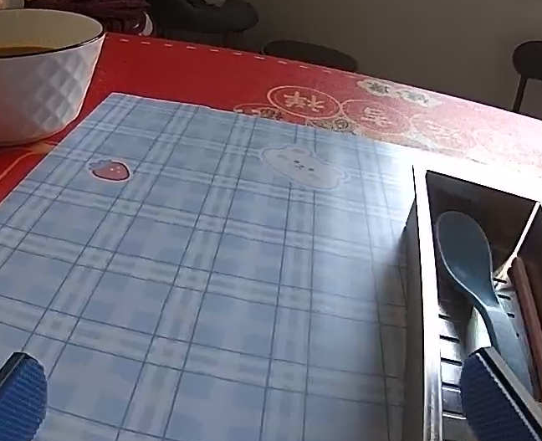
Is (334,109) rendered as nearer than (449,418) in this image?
No

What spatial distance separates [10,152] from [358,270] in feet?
0.800

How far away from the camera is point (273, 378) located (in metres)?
0.208

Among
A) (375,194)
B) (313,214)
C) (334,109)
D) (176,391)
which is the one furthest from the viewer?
(334,109)

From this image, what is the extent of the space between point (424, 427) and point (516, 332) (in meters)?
0.136

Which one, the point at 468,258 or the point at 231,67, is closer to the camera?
the point at 468,258

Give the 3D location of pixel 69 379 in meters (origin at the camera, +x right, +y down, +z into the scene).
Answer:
(-0.079, 0.064, 0.187)

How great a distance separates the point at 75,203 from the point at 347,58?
105.5 cm

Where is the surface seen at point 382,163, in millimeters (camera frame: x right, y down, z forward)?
(90, -45, 406)

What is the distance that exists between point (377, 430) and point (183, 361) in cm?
8.5

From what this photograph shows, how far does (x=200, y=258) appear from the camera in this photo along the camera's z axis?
26.7 centimetres

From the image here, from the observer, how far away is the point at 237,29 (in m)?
1.066

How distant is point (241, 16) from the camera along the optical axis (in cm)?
106.7

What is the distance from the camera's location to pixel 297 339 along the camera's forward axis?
0.230 meters

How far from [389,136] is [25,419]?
416 millimetres

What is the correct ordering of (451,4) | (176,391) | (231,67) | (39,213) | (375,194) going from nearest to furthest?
(176,391) → (39,213) → (375,194) → (231,67) → (451,4)

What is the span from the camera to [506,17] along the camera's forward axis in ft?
3.915

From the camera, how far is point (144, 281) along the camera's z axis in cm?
24.4

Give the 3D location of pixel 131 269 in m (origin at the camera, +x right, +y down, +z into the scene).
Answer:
(-0.069, 0.024, 0.249)

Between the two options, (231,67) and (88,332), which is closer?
(88,332)

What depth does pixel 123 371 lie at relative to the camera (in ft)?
0.643

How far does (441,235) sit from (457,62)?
113.9 centimetres

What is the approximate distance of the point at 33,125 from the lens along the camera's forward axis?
0.324m
